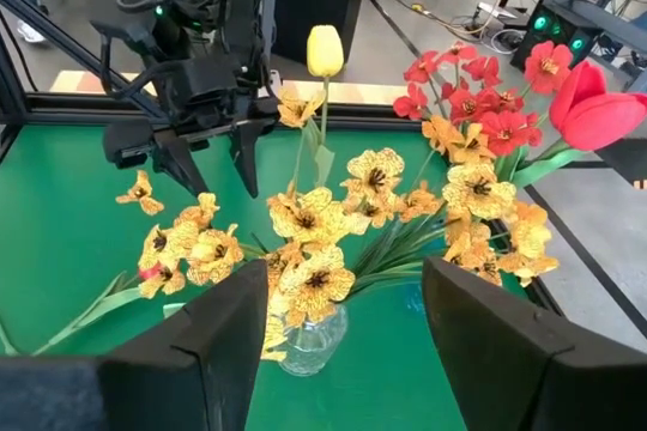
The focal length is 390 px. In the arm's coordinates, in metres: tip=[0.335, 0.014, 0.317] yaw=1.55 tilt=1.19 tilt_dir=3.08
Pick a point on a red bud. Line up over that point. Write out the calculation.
Red bud: at (597, 105)
Going straight down, the gripper lands: below the picture
Gap right in the picture ≈ 0.171 m
Gap up in the picture ≈ 0.154 m
Picture right, in the arm's axes = (cos(yaw), sin(yaw)) = (cos(1.55), sin(1.55)) = (0.021, 1.000)
Picture up, in the arm's axes = (-sin(yaw), cos(yaw)) = (-1.000, 0.021)
Move = gap right × picture right + gap up × picture up = 0.171 × (0.021, 1.000) + 0.154 × (-1.000, 0.021) = (-0.150, 0.174) m
Target = tip + move = (0.335, 0.014) + (-0.150, 0.174) = (0.185, 0.188) m
Distance to move = √((-0.150)² + 0.174²) = 0.230 m
Lined up before the move (within 0.02 m)? 0.230 ≥ 0.02, so no
